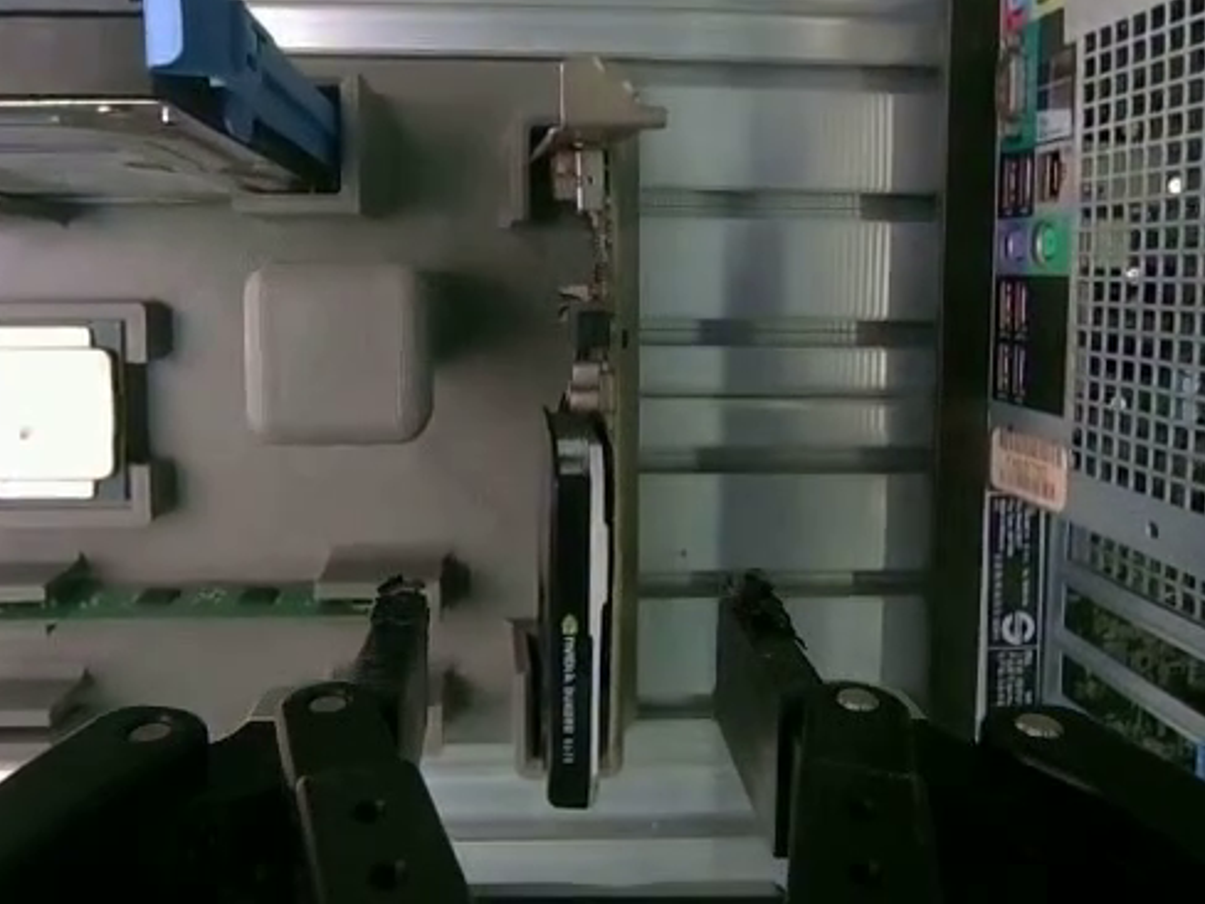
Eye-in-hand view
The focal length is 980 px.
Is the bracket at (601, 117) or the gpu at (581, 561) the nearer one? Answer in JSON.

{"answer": "bracket"}

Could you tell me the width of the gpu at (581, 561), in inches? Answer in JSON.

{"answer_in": 0.6}

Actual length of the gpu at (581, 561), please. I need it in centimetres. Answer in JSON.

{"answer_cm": 9.4}

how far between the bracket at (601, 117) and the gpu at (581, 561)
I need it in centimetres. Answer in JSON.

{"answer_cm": 10.3}

